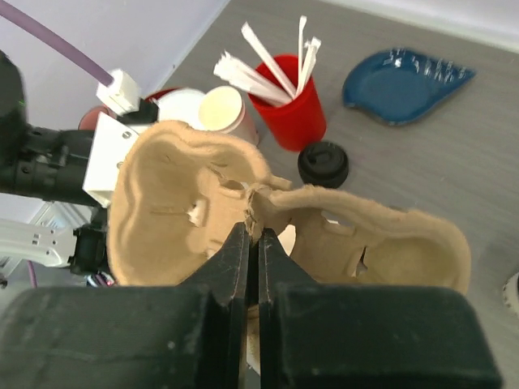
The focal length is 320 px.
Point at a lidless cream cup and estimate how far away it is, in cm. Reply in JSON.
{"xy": [220, 109], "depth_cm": 56.6}
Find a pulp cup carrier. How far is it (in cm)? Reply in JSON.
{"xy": [178, 194], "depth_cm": 18.6}
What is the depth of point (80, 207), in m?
0.78
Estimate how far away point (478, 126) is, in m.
0.53
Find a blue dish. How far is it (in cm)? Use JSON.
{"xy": [405, 81], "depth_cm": 57.9}
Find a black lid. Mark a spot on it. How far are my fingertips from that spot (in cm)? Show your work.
Where the fingertips would meet: pixel (254, 232), depth ≈ 14.9 cm
Black lid: pixel (323, 164), depth ≈ 55.0 cm
Forward = object depth - fingertip depth = 55.0 - 14.9 = 40.1 cm
Right of the fingertips ≈ 11.1 cm
Down from the fingertips ≈ -7.0 cm
Total distance = sqrt(forward^2 + right^2 + down^2) = sqrt(40.1^2 + 11.1^2 + (-7.0)^2) = 42.2 cm
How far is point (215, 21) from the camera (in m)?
0.84
